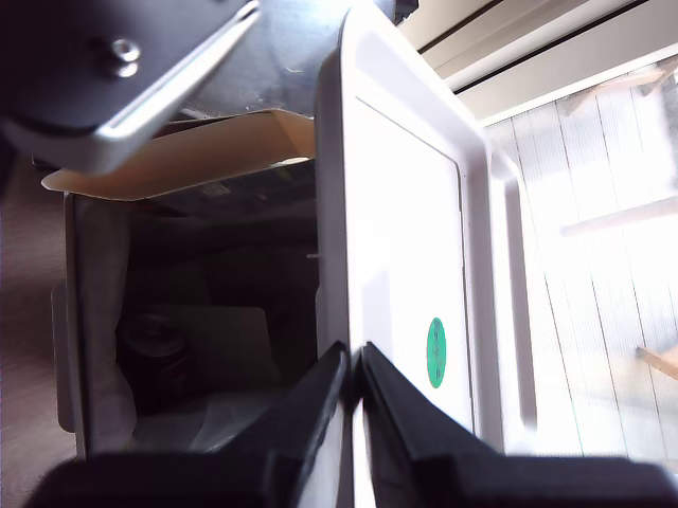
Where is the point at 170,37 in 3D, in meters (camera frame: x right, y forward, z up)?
(-0.040, 0.112, 0.050)

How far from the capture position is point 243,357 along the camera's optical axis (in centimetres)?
52.7

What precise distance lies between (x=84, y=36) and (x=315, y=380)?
8.6cm

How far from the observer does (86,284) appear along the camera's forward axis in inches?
12.27

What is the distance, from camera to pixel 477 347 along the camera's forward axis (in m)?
0.27

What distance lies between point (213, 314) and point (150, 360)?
78 mm

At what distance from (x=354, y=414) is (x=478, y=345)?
0.16 metres

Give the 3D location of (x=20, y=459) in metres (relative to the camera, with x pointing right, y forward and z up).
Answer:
(-0.561, 0.831, -0.356)

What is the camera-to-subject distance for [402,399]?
0.315 feet

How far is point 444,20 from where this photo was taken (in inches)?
22.48

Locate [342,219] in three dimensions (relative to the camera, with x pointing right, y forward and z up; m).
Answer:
(-0.001, 0.124, 0.009)

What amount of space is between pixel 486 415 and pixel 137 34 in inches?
9.65

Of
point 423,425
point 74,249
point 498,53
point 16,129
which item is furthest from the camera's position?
point 498,53

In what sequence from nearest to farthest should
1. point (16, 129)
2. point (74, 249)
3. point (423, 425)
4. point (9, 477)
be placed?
point (423, 425) → point (16, 129) → point (74, 249) → point (9, 477)

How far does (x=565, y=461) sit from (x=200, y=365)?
1.753 feet

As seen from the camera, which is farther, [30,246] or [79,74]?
[30,246]

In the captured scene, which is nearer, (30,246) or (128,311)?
(128,311)

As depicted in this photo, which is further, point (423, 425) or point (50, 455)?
point (50, 455)

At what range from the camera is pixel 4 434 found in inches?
32.34

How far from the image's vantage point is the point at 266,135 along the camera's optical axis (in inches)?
9.55

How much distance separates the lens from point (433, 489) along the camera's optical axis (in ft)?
0.20

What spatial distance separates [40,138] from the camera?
0.11 meters

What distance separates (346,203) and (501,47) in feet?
1.54
